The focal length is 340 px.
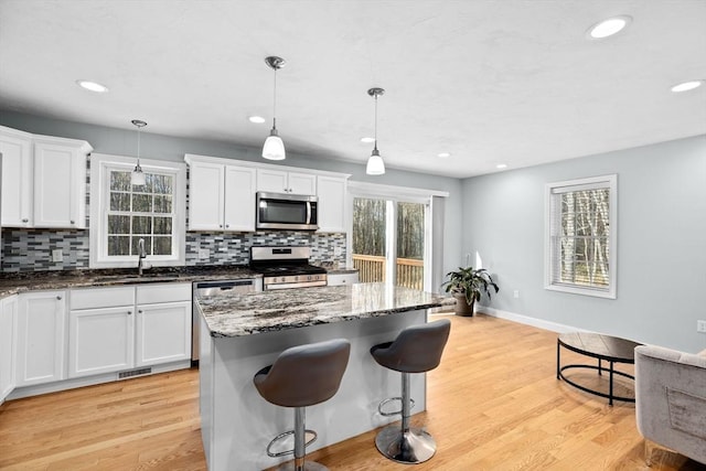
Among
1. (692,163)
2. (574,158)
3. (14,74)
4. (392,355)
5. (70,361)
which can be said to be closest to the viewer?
(392,355)

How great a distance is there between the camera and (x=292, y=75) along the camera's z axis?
7.91 ft

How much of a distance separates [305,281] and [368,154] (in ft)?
6.26

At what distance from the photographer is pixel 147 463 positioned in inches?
80.5

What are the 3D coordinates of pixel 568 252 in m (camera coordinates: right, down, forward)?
(3.09, 0.24, 4.92)

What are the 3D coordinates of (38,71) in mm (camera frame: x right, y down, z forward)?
(-2200, -1148, 2396)

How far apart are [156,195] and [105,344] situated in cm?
167

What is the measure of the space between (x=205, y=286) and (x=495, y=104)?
3.20 m

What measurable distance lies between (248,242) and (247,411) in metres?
2.75

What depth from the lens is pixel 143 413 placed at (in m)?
2.62

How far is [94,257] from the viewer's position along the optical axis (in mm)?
3551

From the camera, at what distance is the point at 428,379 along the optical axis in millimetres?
3268

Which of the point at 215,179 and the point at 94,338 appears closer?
the point at 94,338

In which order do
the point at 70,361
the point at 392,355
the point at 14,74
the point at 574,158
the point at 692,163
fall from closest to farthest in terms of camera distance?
1. the point at 392,355
2. the point at 14,74
3. the point at 70,361
4. the point at 692,163
5. the point at 574,158

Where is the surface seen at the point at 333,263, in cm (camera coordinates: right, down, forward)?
(-28, 40, 503)

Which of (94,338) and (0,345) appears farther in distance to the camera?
(94,338)

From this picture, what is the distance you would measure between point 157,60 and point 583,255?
533 cm

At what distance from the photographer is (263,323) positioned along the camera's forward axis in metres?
1.68

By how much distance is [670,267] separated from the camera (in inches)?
152

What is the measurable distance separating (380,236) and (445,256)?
4.60 ft

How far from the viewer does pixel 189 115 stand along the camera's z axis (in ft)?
10.6

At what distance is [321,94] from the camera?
2.72 metres
